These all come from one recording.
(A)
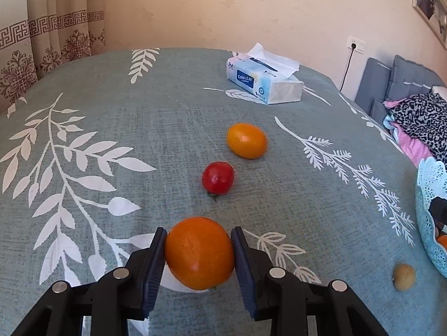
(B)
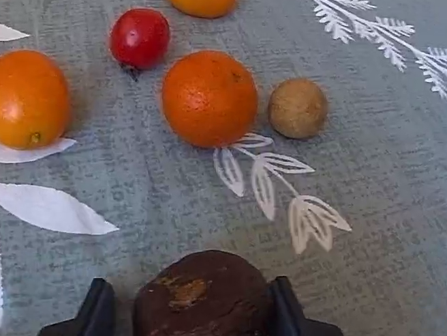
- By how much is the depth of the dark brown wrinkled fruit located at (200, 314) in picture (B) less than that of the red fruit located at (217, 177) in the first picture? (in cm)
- 6.9 centimetres
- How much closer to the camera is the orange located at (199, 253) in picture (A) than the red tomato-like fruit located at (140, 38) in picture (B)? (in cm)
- 8.0 centimetres
